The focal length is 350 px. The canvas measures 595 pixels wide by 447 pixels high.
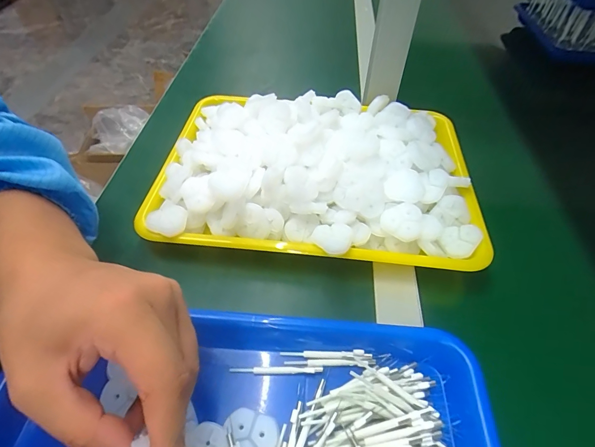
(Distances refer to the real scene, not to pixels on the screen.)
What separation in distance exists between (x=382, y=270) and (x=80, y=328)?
0.799ft

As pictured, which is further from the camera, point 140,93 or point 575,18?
point 140,93

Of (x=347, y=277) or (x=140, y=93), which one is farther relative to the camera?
(x=140, y=93)

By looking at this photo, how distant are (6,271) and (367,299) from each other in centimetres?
26.5

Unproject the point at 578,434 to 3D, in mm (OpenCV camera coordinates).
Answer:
(460, 345, 573)

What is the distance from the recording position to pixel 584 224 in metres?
0.423

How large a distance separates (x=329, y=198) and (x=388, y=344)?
144mm

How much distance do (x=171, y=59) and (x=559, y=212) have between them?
176.8 cm

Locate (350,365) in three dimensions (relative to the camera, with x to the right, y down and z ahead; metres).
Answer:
(0.041, 0.109, 0.270)

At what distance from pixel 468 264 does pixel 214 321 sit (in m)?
0.222

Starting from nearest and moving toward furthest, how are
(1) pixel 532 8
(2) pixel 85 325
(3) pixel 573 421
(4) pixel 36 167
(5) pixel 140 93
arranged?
(2) pixel 85 325 → (4) pixel 36 167 → (3) pixel 573 421 → (1) pixel 532 8 → (5) pixel 140 93

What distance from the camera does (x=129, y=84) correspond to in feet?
5.317

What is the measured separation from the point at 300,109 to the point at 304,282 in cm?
19.4

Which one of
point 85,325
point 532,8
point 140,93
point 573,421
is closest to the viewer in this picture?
point 85,325

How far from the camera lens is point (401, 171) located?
1.139ft

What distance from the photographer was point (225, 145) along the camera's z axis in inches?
14.33

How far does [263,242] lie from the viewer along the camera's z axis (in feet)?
1.049

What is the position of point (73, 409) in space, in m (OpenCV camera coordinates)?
(-0.108, 0.090, 0.169)

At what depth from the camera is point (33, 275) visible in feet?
0.661

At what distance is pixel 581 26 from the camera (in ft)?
2.027

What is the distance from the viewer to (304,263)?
1.088 ft

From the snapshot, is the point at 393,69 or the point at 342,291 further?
the point at 393,69

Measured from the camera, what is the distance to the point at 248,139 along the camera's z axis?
365mm
